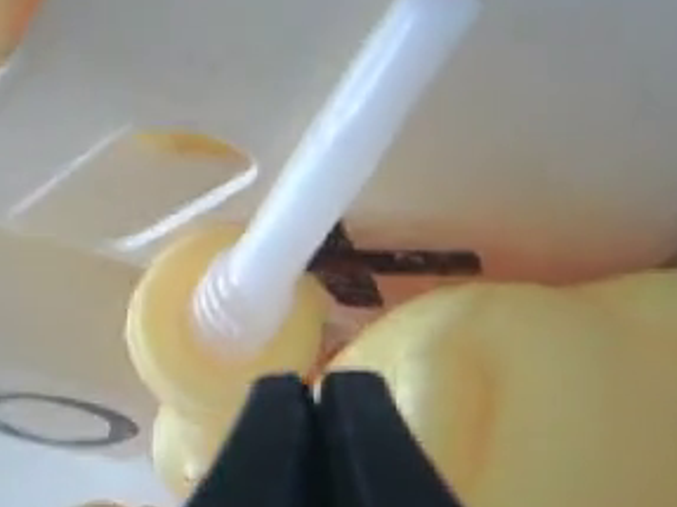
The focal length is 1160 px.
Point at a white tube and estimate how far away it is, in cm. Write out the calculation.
Position in the image: (244, 300)
Endpoints: (302, 142), (364, 181)
Span in pixels = √((364 − 302)² + (181 − 142)²) = 73 px
True span ≈ 1.3 cm
Depth = focal length × true span ÷ span in pixels = 1160 × 1.3 ÷ 73 = 20.7 cm
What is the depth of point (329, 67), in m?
0.188
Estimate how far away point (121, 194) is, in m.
0.230
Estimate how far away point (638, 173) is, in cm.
22.1
